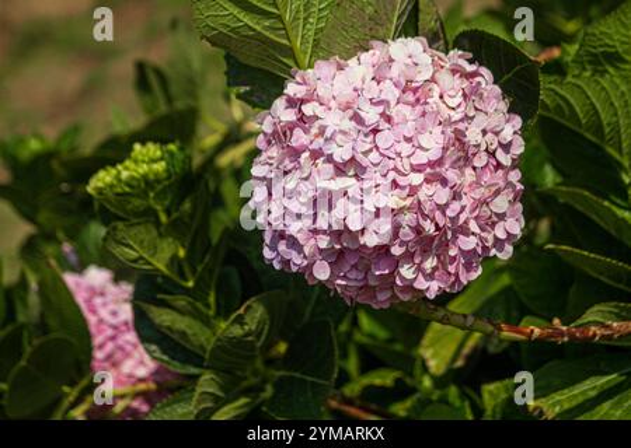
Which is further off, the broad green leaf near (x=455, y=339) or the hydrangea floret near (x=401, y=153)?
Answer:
broad green leaf
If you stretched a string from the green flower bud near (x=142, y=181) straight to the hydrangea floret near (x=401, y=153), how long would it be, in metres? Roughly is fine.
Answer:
0.25
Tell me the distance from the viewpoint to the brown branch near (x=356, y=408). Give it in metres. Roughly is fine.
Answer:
1.31
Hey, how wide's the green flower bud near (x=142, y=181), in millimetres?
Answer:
67
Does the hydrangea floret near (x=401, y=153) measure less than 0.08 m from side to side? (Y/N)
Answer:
N
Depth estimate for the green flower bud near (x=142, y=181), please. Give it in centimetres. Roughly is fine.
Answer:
123
